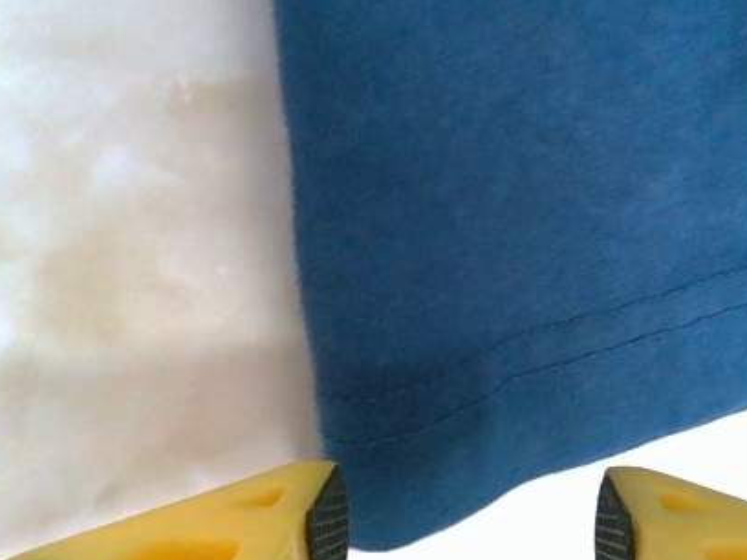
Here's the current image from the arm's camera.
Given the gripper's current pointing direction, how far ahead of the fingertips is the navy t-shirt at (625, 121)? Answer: 3.9 centimetres.
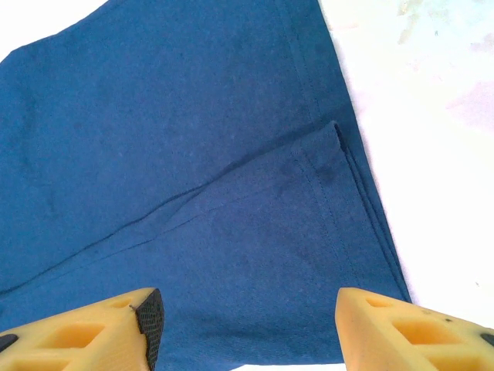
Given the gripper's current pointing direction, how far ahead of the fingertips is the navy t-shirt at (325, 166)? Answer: 10.2 centimetres.
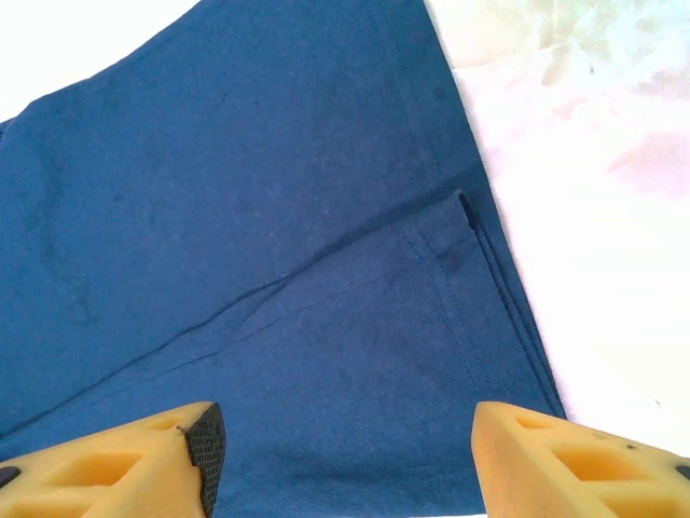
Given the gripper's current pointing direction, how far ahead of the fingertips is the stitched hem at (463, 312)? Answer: 9.4 centimetres.
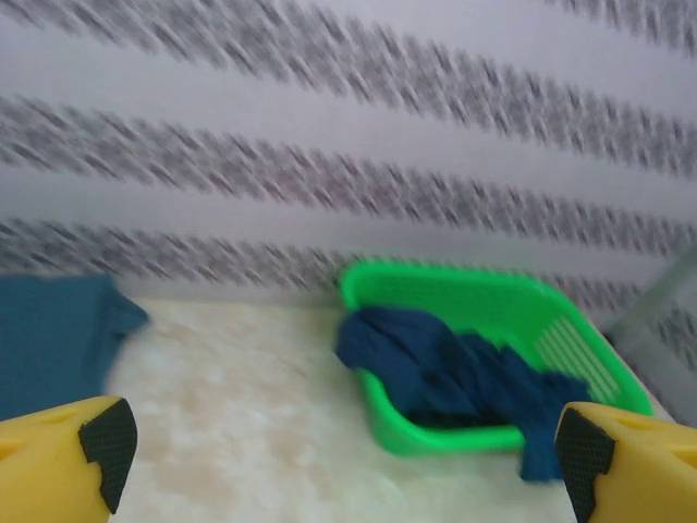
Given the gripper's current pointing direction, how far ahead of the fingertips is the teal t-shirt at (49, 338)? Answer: 26.6 centimetres.
